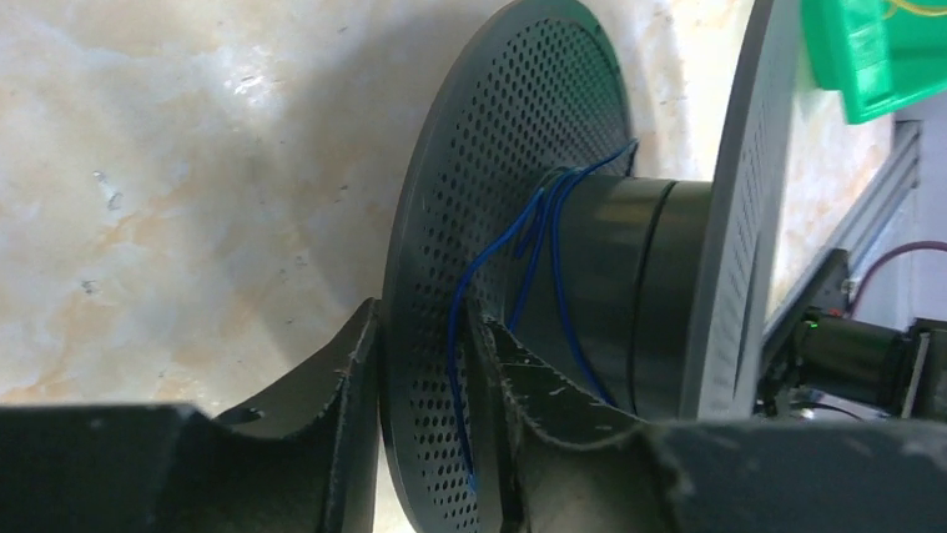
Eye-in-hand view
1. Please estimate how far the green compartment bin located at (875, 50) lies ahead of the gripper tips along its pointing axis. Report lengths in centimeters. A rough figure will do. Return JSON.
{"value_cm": 23}
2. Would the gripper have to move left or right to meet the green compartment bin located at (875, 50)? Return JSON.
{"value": "right"}
